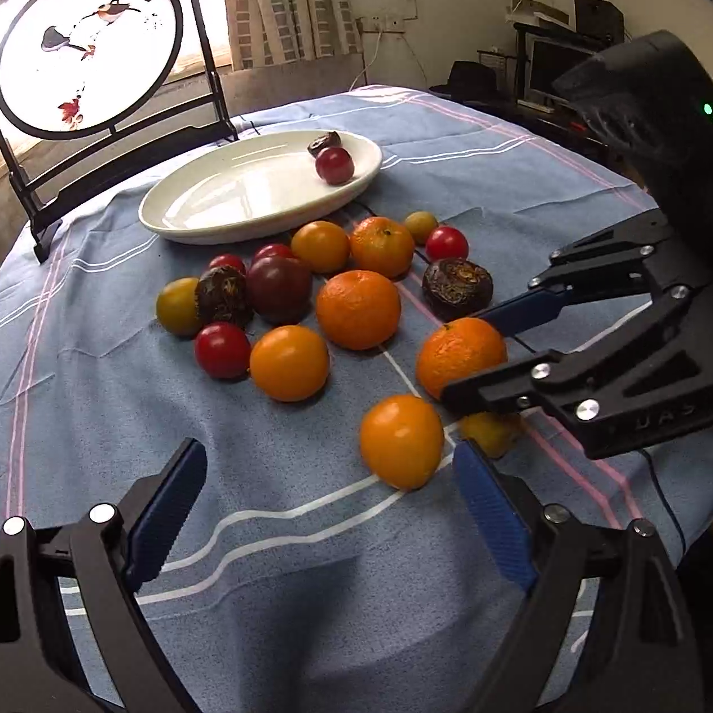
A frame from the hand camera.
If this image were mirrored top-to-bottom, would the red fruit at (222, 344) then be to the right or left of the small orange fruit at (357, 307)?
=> left
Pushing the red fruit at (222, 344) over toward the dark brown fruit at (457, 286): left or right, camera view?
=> right
